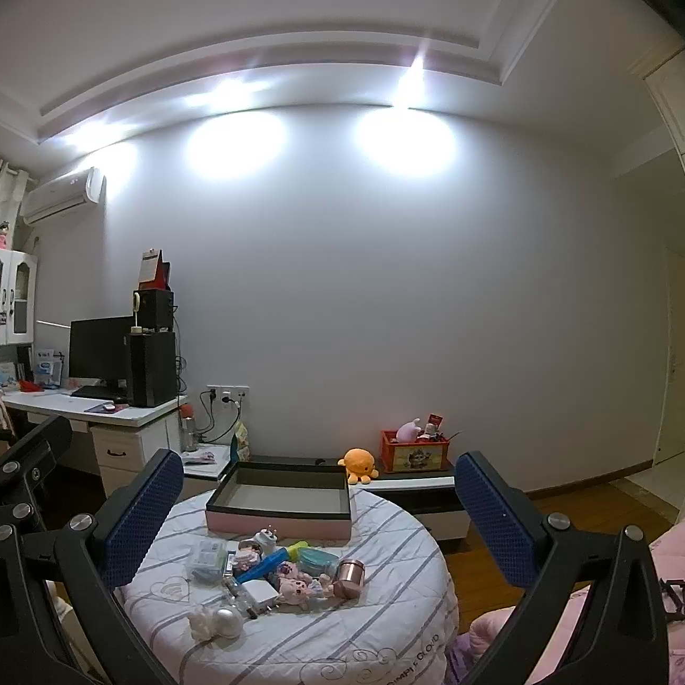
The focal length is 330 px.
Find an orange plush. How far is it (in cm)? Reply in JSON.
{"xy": [359, 462], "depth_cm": 143.9}
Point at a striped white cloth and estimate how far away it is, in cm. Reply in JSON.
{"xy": [394, 633], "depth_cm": 30.3}
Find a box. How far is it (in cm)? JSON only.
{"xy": [303, 502], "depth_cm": 68.3}
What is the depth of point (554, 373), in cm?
165.4
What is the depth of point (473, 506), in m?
0.104
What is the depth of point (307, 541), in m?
0.536
